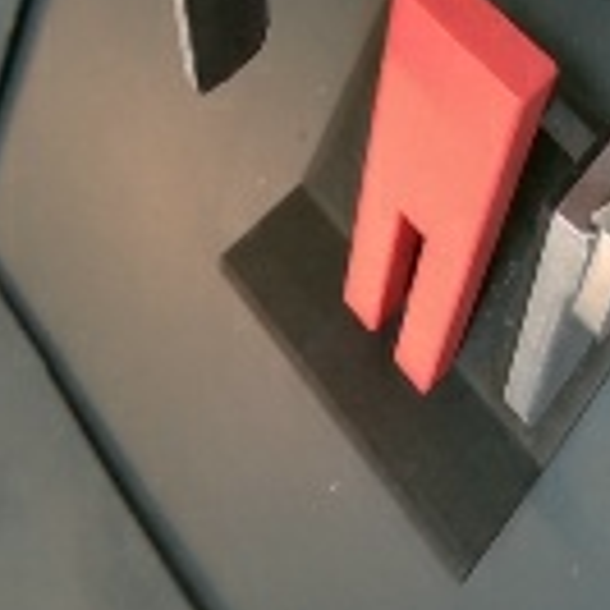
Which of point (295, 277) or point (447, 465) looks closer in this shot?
point (447, 465)

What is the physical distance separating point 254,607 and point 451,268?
0.168 m

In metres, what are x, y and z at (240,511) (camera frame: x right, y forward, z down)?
(-0.028, 0.314, 0.068)

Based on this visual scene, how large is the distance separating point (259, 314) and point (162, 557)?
0.416 feet

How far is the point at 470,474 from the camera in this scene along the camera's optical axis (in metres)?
0.232

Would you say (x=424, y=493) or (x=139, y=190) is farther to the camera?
(x=139, y=190)

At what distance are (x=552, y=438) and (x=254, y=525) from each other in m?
0.136

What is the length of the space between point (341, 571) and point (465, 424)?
8.0 cm

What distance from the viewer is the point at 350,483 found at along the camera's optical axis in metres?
0.282

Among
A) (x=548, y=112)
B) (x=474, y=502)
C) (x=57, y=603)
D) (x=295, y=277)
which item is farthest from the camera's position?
(x=57, y=603)

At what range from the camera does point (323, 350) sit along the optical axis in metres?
0.248

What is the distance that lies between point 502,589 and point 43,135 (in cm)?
27.1

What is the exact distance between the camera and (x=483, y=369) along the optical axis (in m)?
0.242

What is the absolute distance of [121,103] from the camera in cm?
33.5

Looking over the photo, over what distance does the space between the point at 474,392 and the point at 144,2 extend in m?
0.195

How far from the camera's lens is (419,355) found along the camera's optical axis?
233mm

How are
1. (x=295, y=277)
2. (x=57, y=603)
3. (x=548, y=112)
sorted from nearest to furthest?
1. (x=548, y=112)
2. (x=295, y=277)
3. (x=57, y=603)

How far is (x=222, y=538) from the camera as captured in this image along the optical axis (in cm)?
32.2

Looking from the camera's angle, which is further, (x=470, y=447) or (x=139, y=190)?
(x=139, y=190)

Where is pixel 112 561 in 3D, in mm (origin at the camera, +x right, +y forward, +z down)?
(-89, 331, 89)

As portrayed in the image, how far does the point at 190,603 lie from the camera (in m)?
0.325

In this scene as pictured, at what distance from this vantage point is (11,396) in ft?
1.192

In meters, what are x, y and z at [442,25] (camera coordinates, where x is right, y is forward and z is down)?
(0.033, 0.169, -0.049)
